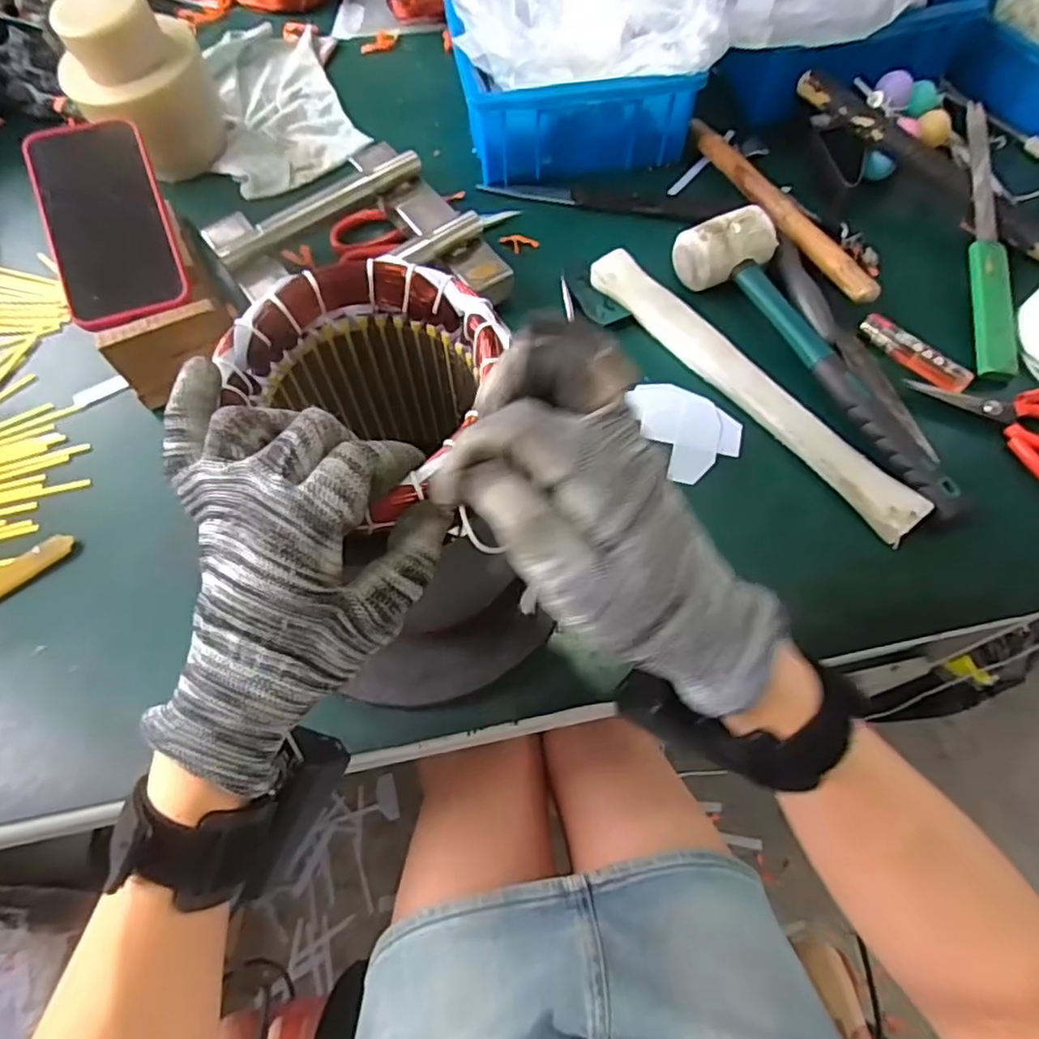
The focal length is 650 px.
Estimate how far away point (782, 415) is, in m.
0.450
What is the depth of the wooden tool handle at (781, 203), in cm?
53.5
